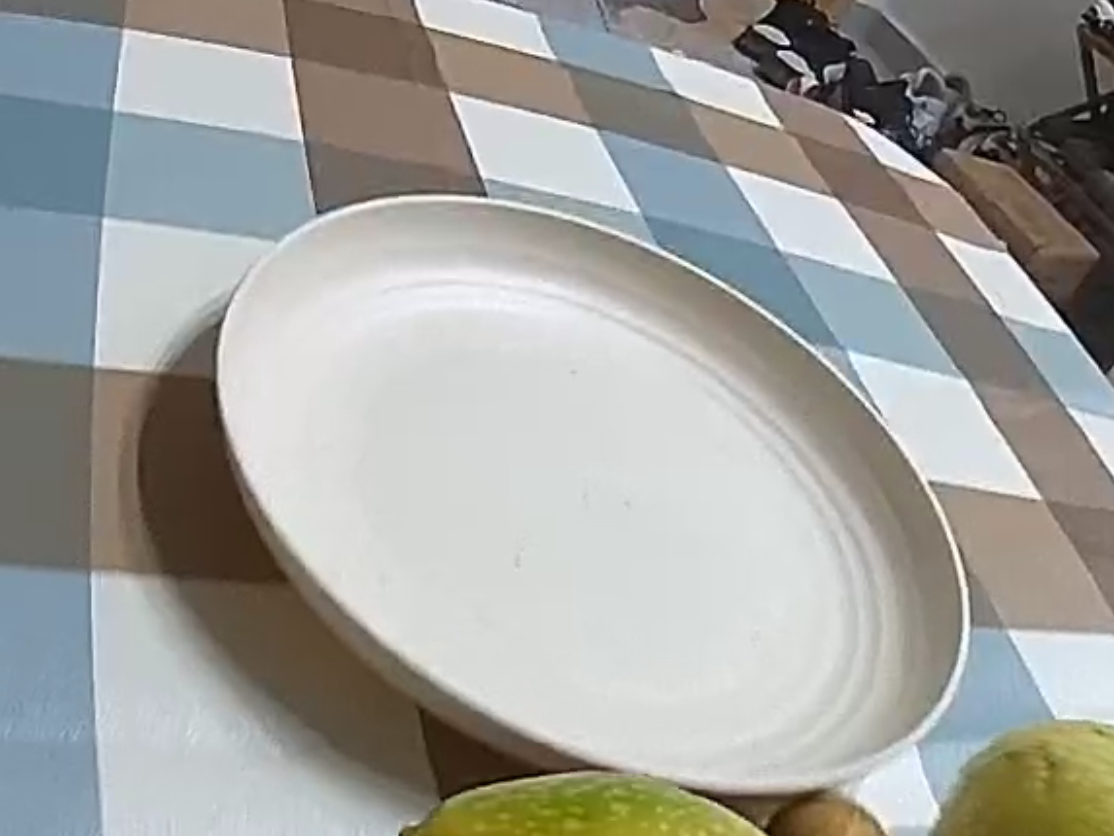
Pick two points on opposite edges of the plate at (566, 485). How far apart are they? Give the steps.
Physical span ≈ 19.2 cm
Opposite edges: (238, 290), (936, 716)
Apparent span = √((936 - 238)² + (716 - 290)²) = 818 px
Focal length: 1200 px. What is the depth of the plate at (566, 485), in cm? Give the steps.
Depth = focal length · physical span / apparent span = 1200 · 19.2 / 818 = 28.2 cm
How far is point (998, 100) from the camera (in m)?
2.176
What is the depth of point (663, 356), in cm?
35.8
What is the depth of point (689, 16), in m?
2.067
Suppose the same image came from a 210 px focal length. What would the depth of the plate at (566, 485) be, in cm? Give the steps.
Depth = focal length · physical span / apparent span = 210 · 19.2 / 818 = 4.9 cm
